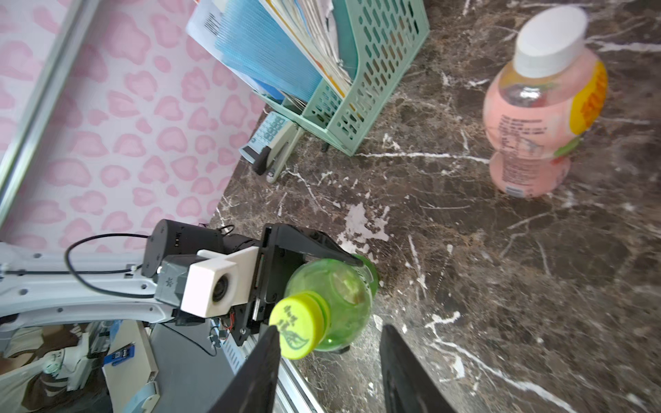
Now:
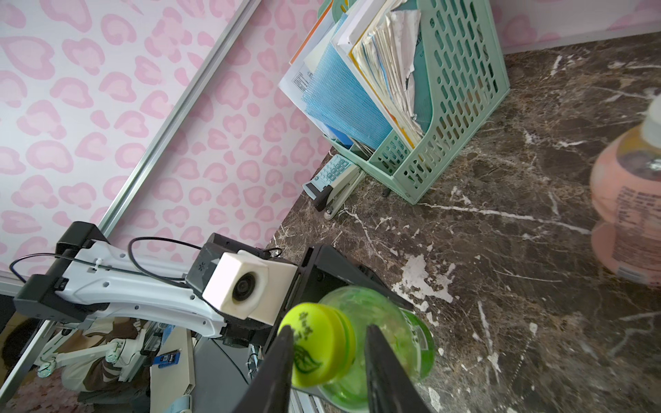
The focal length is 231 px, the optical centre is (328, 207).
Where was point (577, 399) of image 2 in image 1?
[479, 294]
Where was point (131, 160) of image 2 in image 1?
[2, 141]
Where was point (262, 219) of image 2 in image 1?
[200, 192]
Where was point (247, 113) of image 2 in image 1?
[154, 69]
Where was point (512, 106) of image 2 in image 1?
[431, 48]
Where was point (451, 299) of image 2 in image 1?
[387, 238]
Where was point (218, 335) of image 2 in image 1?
[169, 318]
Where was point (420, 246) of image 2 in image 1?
[359, 195]
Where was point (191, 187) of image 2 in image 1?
[100, 166]
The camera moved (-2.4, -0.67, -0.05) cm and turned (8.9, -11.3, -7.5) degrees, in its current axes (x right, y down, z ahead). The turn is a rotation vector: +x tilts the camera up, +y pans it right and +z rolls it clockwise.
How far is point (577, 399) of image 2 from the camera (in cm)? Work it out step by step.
Match in image 1: (479, 294)
Lens distortion: small, but non-square pixels can throw off triangulation
Depth: about 22.7 cm
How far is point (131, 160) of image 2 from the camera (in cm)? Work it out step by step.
Match in image 1: (2, 141)
Lens distortion: small
Corrected for the turn = (2, 141) rotated by (-8.9, 11.3, 7.5) degrees = (124, 158)
Shift in x = 124 - 131 = -7 px, too small to triangulate
Depth: about 58.6 cm
